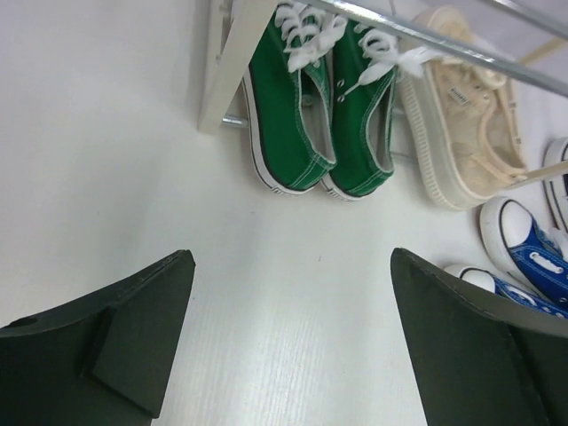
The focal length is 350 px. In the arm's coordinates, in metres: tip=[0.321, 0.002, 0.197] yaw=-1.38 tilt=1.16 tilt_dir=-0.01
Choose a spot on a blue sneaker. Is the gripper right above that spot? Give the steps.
Blue sneaker: pixel (531, 255)
Going straight down, the gripper lands at: (210, 280)
Offset right in the picture ≈ 0.393 m
Offset up in the picture ≈ 0.036 m
Picture right, in the arm's axes = (cos(yaw), sin(yaw)) = (cos(-1.38), sin(-1.38)) = (0.190, -0.982)
Picture up, in the arm's axes = (-sin(yaw), cos(yaw)) = (0.982, 0.190)
Move = offset right × picture right + offset up × picture up = 0.393 × (0.190, -0.982) + 0.036 × (0.982, 0.190) = (0.110, -0.379) m
Target = tip + move = (0.321, 0.002) + (0.110, -0.379) = (0.431, -0.377) m
Distance to move = √(0.110² + (-0.379)²) = 0.395 m
Lined up (within 0.02 m)? 0.395 ≥ 0.02, so no
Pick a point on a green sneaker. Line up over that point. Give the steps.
Green sneaker: pixel (288, 95)
Going straight down, the gripper lands at: (210, 280)
Offset right in the picture ≈ 0.044 m
Offset up in the picture ≈ 0.152 m
Picture right, in the arm's axes = (cos(yaw), sin(yaw)) = (cos(-1.38), sin(-1.38)) = (0.190, -0.982)
Picture up, in the arm's axes = (-sin(yaw), cos(yaw)) = (0.982, 0.190)
Move = offset right × picture right + offset up × picture up = 0.044 × (0.190, -0.982) + 0.152 × (0.982, 0.190) = (0.158, -0.014) m
Target = tip + move = (0.321, 0.002) + (0.158, -0.014) = (0.479, -0.012) m
Distance to move = √(0.158² + (-0.014)²) = 0.159 m
Already lined up (within 0.02 m)? 0.159 ≥ 0.02, so no
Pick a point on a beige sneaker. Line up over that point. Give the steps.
Beige sneaker: pixel (460, 106)
Going straight down, the gripper lands at: (210, 280)
Offset right in the picture ≈ 0.233 m
Offset up in the picture ≈ 0.180 m
Picture right, in the arm's axes = (cos(yaw), sin(yaw)) = (cos(-1.38), sin(-1.38)) = (0.190, -0.982)
Picture up, in the arm's axes = (-sin(yaw), cos(yaw)) = (0.982, 0.190)
Move = offset right × picture right + offset up × picture up = 0.233 × (0.190, -0.982) + 0.180 × (0.982, 0.190) = (0.221, -0.195) m
Target = tip + move = (0.321, 0.002) + (0.221, -0.195) = (0.542, -0.193) m
Distance to move = √(0.221² + (-0.195)²) = 0.295 m
Already lined up (within 0.02 m)? 0.295 ≥ 0.02, so no
